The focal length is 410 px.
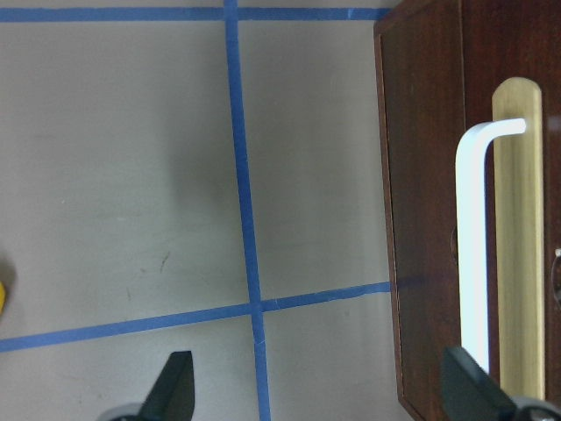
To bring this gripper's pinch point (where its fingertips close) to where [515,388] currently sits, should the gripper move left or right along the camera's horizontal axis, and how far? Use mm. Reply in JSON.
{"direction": "right", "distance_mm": 115}

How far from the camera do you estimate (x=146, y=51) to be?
30.8cm

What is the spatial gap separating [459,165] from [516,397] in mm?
131

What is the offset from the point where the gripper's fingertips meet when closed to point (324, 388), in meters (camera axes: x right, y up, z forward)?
(0.026, -0.105, 0.214)

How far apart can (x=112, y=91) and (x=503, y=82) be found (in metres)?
0.261

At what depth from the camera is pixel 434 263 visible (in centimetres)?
29.9

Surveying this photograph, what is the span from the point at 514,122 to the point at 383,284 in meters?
0.212

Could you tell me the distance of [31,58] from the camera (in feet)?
0.957

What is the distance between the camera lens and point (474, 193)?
199mm

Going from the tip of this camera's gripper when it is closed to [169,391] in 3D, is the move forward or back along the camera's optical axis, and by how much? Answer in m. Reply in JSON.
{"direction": "back", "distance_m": 0.043}

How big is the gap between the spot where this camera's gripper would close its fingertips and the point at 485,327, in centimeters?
10.9

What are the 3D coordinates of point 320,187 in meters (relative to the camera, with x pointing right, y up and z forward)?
(0.032, 0.022, 0.351)

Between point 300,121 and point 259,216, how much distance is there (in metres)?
0.086

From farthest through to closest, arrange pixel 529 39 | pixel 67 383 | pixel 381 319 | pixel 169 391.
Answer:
pixel 381 319 > pixel 67 383 > pixel 529 39 > pixel 169 391

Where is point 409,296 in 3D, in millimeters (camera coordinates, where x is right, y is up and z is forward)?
(107, -71, 343)

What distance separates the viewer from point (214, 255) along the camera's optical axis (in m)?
0.337

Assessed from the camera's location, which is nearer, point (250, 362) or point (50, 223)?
point (50, 223)

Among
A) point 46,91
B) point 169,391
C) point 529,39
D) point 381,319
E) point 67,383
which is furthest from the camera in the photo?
point 381,319

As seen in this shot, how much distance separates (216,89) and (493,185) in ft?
0.694

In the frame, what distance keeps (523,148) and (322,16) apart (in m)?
0.207

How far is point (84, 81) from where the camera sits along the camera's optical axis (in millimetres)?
301

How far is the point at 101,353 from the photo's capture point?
0.326m

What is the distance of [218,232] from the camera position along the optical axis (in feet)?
1.102

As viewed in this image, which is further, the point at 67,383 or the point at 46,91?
the point at 67,383

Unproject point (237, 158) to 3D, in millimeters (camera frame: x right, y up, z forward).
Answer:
(-37, 44, 332)

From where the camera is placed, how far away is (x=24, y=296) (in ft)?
1.012

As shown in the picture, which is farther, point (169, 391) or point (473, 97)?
point (473, 97)
